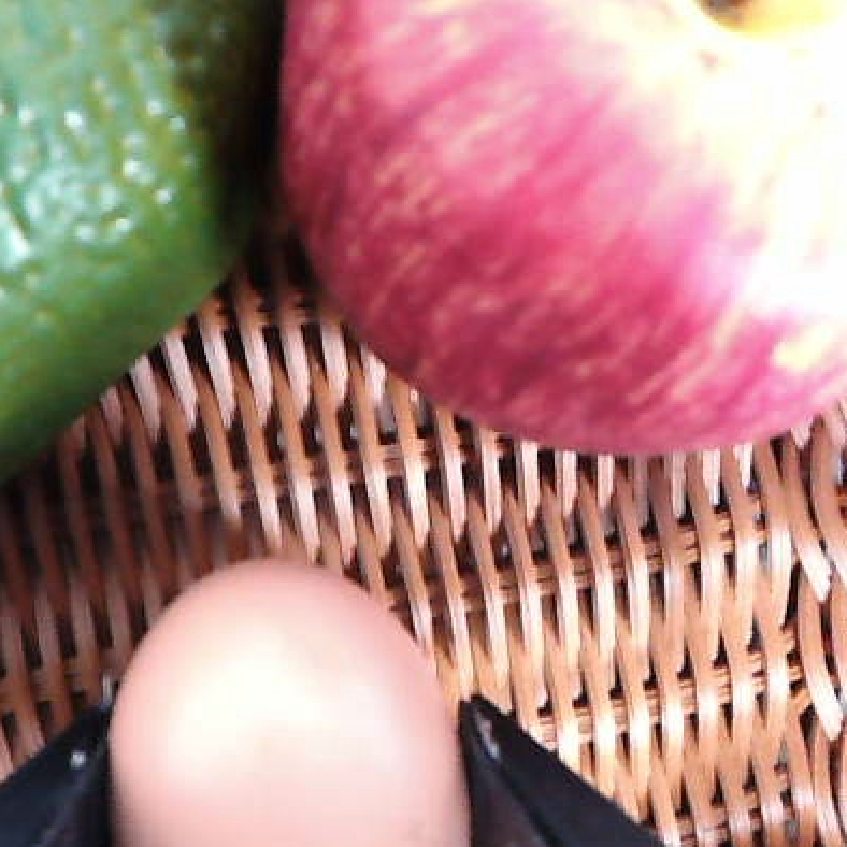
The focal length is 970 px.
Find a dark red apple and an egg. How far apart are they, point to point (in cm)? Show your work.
Dark red apple: pixel (630, 216), depth ≈ 6.7 cm
Egg: pixel (293, 785), depth ≈ 10.3 cm
Difference in the image plane ≈ 5.5 cm
Depth difference = 10.3 − 6.7 = 3.6 cm
Distance = √(difference in the image plane² + depth difference²) = √(5.5² + 3.6²) = 6.6 cm
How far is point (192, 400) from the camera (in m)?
0.136
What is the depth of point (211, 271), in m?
0.105
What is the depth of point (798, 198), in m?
0.066
